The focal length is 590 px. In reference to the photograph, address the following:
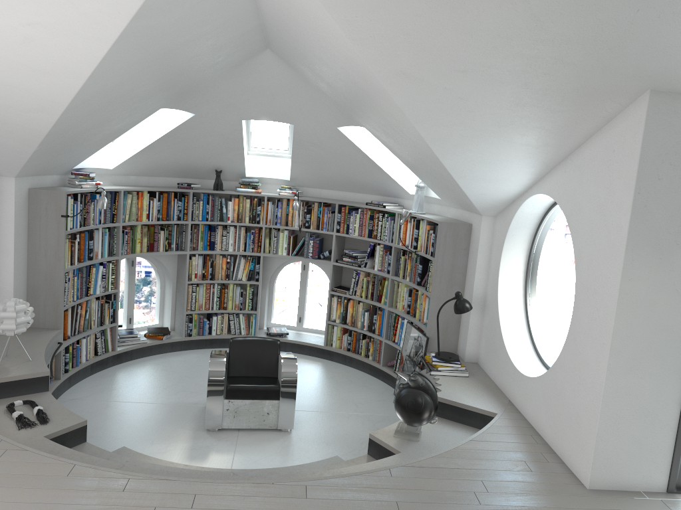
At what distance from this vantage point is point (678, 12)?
271 cm

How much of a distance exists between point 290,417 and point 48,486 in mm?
2589

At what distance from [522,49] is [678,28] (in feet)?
2.34

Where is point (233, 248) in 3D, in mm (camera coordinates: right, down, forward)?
(-1382, 139, 7633)

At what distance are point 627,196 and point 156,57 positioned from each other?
10.1ft

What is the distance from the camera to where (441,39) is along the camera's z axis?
118 inches

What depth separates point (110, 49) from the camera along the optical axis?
3.25 metres

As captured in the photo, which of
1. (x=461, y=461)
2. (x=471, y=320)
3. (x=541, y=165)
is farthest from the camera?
(x=471, y=320)

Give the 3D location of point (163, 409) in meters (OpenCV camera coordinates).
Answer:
(-1.74, 1.70, 5.80)

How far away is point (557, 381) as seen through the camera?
13.7 ft

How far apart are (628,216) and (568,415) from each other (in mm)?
1440

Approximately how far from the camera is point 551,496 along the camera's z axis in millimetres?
3568

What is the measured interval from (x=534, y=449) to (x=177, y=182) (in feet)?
17.1

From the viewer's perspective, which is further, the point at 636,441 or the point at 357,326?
the point at 357,326

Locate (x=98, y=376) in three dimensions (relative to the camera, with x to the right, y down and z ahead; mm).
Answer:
(-2651, 1525, 6465)

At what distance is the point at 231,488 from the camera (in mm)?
3353

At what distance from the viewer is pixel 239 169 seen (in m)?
7.48

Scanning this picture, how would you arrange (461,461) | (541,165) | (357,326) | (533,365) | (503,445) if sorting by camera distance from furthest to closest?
1. (357,326)
2. (533,365)
3. (541,165)
4. (503,445)
5. (461,461)

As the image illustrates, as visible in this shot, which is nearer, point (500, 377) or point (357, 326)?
point (500, 377)

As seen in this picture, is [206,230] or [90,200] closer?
[90,200]

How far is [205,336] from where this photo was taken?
7.60m

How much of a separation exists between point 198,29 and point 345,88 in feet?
4.03

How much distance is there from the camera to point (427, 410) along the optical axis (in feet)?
14.4
